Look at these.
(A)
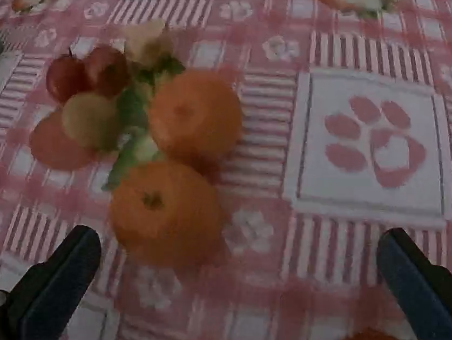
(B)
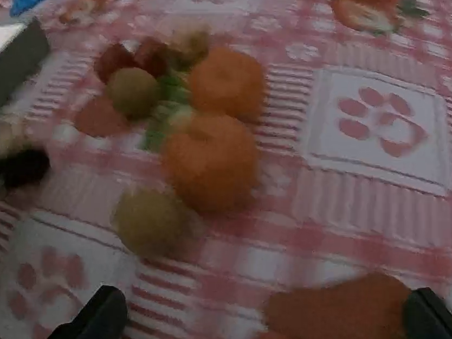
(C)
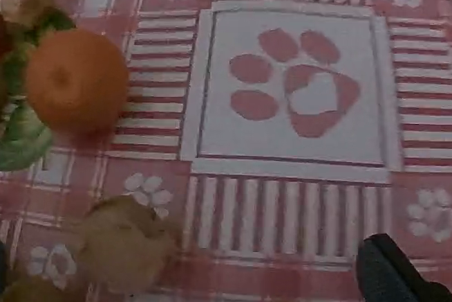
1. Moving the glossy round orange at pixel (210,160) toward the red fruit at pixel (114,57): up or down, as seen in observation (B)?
up
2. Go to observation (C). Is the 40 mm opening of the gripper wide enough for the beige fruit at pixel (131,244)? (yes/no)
yes
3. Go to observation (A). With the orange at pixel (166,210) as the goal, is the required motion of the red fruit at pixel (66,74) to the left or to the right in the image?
right
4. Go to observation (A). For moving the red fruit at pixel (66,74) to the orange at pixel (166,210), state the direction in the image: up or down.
down
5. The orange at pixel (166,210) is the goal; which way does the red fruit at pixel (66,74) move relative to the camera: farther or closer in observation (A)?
closer
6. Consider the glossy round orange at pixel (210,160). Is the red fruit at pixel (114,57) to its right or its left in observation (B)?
left
